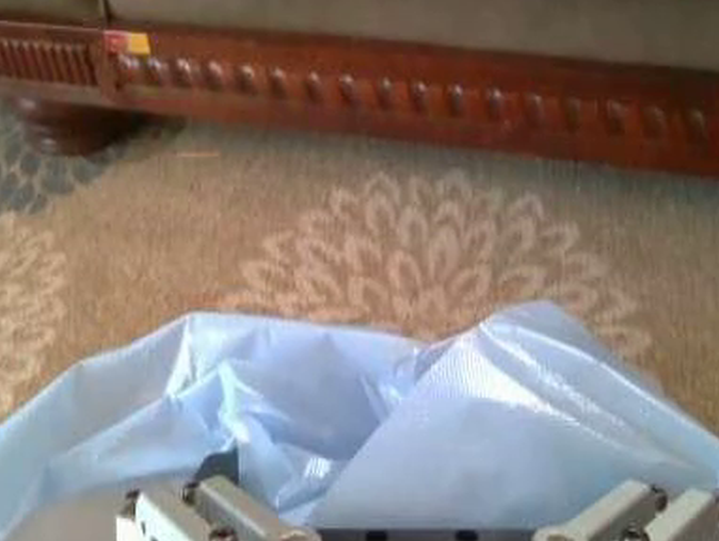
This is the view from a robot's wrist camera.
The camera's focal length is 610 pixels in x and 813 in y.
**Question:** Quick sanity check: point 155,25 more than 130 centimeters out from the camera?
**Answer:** No.

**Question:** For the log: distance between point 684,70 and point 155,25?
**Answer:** About 56.1 centimeters.

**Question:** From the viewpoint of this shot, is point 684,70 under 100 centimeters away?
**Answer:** Yes.

